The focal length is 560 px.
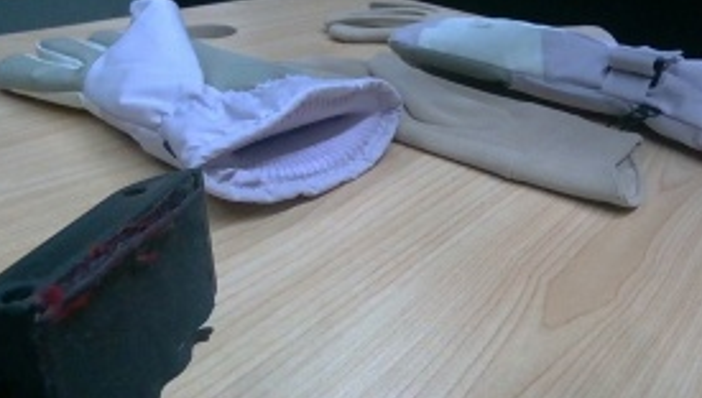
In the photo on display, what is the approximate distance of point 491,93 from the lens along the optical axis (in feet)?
1.211

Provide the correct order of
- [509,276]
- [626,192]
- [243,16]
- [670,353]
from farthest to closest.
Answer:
[243,16]
[626,192]
[509,276]
[670,353]

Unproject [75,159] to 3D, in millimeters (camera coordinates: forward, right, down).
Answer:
(287, -132, -20)

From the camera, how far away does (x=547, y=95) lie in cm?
34.0

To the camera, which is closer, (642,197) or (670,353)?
(670,353)

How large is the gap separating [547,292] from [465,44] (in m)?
0.214

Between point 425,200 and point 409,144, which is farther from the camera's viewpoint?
point 409,144

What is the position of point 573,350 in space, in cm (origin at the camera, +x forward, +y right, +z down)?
(17.4, 7.2, 4.9)

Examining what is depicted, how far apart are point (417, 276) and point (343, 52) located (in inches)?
11.11

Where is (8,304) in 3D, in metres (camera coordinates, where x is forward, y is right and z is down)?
(0.058, -0.032, 0.010)

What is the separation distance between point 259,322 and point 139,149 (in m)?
0.148

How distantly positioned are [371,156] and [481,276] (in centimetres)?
9.5

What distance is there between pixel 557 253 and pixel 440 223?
0.051 meters

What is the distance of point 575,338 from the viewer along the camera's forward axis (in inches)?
7.03

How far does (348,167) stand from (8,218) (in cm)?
14.0

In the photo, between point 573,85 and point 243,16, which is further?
point 243,16

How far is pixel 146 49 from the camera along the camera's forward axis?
30.1 centimetres

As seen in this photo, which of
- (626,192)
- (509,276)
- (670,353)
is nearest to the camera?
(670,353)

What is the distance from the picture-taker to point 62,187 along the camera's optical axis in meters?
0.265

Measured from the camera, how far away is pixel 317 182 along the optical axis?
255mm

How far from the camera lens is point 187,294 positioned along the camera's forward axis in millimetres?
86

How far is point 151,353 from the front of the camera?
0.253 feet

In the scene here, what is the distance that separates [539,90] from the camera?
1.117ft
